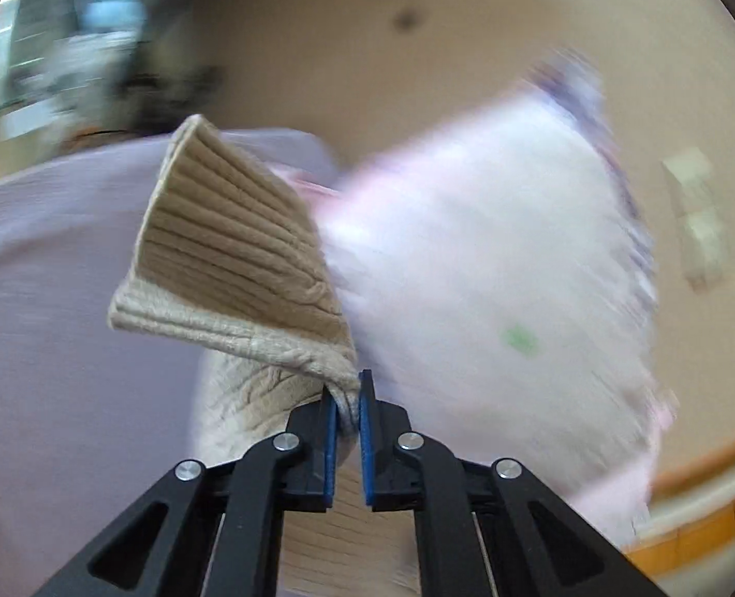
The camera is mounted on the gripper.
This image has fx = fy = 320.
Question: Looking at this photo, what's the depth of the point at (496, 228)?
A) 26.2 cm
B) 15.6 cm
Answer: A)

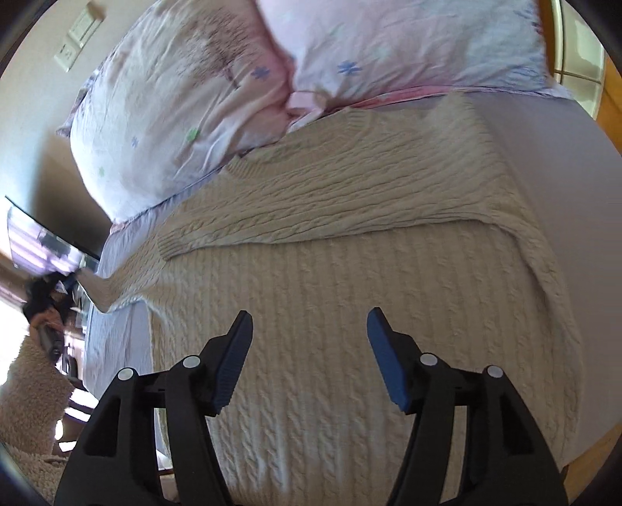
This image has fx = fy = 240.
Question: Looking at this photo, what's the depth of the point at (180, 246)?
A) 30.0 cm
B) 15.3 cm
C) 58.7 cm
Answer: A)

